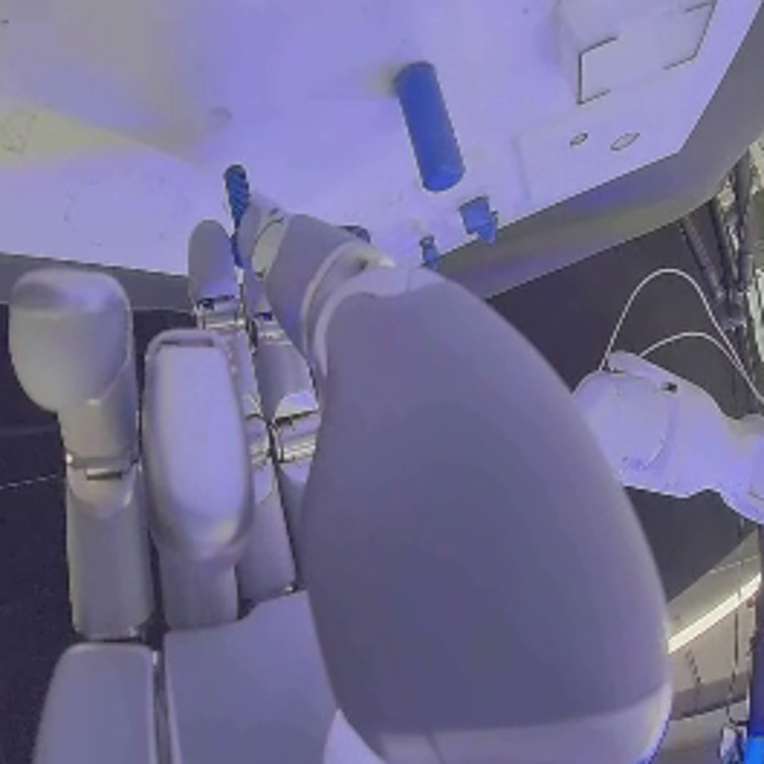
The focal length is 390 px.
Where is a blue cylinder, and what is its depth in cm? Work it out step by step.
Location: (421, 94)
Endpoints: (411, 64), (448, 189)
Apparent span = √((448 − 411)² + (189 − 64)²) = 130 px
Physical span ≈ 4.4 cm
Depth = focal length × physical span / apparent span = 390 × 4.4 / 130 = 13.2 cm
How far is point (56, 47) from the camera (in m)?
0.082
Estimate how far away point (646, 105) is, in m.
0.202
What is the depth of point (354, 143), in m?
0.188
